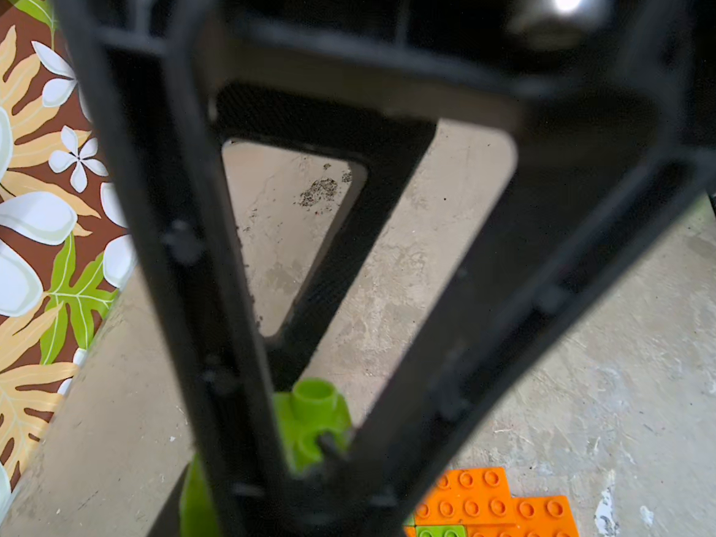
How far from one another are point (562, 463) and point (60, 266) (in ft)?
2.155

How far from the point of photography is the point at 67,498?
1.423 feet

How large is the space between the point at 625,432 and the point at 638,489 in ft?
0.107

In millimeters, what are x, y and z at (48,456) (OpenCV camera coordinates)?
(-404, 231, 480)

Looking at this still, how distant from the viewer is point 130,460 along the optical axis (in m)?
0.435

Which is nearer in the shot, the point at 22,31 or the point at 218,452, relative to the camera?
the point at 218,452

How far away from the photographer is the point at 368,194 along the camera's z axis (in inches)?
3.97

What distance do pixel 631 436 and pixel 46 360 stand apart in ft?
2.220

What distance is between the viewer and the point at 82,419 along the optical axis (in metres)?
0.492

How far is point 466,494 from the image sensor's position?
0.310 meters

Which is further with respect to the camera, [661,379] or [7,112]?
[7,112]

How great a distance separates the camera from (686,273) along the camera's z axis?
365 mm

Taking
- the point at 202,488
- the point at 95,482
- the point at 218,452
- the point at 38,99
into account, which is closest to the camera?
the point at 218,452

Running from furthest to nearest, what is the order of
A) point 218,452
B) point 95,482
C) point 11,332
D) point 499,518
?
point 11,332
point 95,482
point 499,518
point 218,452

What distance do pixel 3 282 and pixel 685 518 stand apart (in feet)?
2.351

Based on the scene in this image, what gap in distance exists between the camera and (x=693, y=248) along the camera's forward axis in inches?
14.73

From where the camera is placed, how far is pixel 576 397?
0.340 m

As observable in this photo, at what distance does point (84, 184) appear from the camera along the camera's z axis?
1.996ft

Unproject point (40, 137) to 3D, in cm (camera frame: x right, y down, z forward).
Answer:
(-48.7, -19.0, 54.4)

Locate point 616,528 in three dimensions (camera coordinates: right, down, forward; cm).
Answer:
(15.3, 14.8, 29.5)

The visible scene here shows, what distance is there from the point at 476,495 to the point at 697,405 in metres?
0.150

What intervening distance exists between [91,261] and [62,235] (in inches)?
2.46

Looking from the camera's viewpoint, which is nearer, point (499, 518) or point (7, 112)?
point (499, 518)
